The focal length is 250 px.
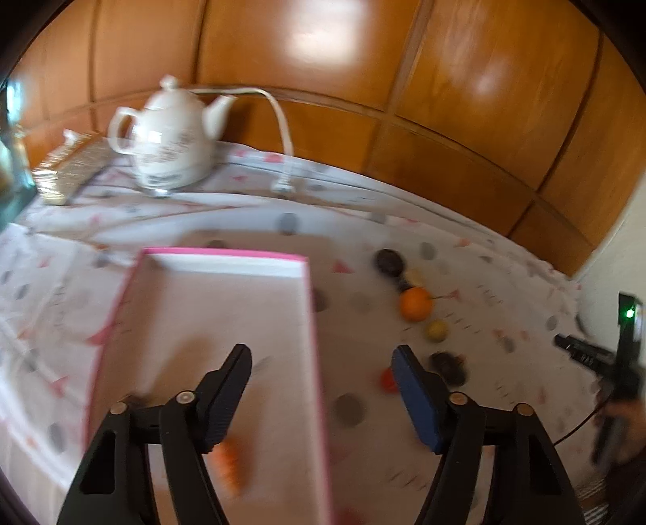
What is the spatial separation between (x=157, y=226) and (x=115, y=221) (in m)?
0.095

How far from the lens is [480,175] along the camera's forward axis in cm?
40.3

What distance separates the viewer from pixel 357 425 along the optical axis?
0.192 m

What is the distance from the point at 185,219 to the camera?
292mm

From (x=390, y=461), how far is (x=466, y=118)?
0.528 metres

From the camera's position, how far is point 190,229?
0.965 ft

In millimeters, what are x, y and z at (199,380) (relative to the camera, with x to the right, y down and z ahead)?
(-106, 87, 184)

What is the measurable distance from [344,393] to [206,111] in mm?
445

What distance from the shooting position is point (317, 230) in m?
0.340

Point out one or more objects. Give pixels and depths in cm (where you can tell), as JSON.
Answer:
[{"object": "pink-rimmed tray", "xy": [226, 257], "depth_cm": 25.2}, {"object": "dark fruit", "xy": [390, 263], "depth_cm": 31.6}, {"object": "blurred carrot", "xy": [230, 463], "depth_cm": 13.5}, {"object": "tissue box", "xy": [69, 168]}, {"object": "white teapot", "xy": [174, 139], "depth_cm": 28.5}, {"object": "cord", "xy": [283, 133]}]

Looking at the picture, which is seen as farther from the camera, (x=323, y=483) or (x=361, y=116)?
(x=361, y=116)

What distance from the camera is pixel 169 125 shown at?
0.881 ft

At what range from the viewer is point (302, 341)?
23.1cm

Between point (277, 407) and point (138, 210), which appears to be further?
point (138, 210)

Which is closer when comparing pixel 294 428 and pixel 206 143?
pixel 294 428

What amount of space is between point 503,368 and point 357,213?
32.0 centimetres

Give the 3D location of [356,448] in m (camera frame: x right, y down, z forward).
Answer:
(0.030, 0.145, 0.177)

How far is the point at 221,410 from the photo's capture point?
0.245ft
